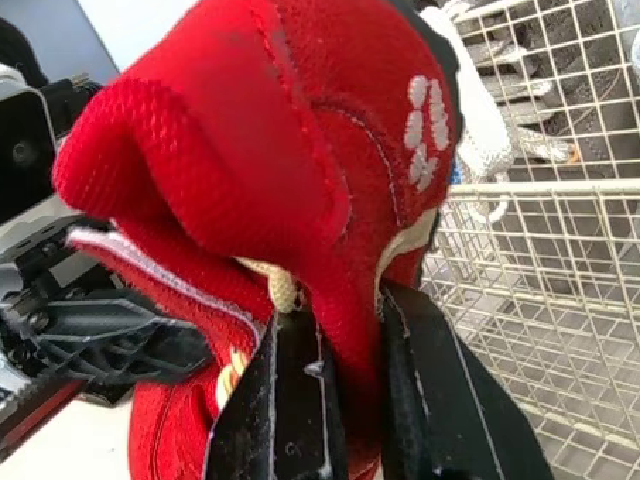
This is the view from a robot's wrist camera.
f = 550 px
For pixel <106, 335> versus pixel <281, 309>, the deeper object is pixel <106, 335>.
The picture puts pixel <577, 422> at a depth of 255 mm.
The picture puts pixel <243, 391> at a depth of 65 mm.
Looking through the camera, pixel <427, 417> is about 63 mm away.
